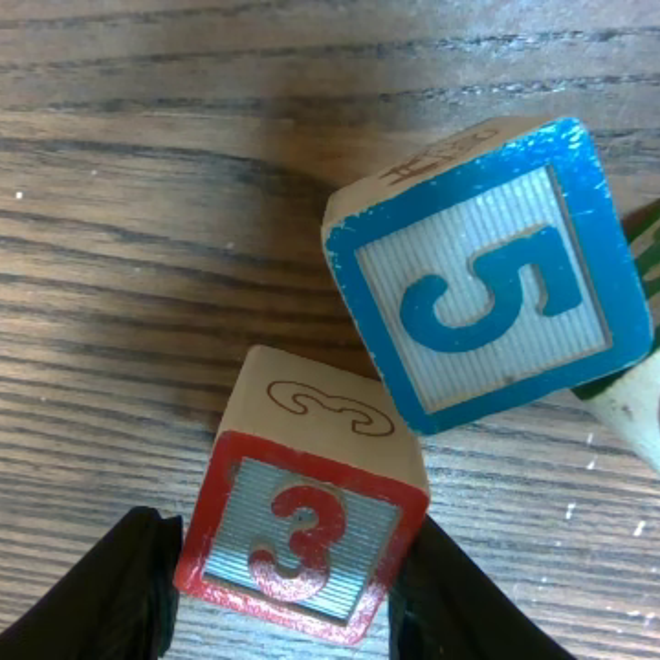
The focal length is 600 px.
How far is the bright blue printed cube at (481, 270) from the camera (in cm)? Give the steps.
Physical size: about 3.0 cm
Opposite edges: (352, 315), (618, 224)
Size in the image = sqrt((618 - 352)^2 + (315 - 224)^2) = 281 px
Distance = focal length * physical size / size in the image = 600 * 3.0 / 281 = 6.4 cm
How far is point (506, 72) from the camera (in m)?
0.086
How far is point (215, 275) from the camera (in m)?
0.103
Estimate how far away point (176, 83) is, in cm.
9.3
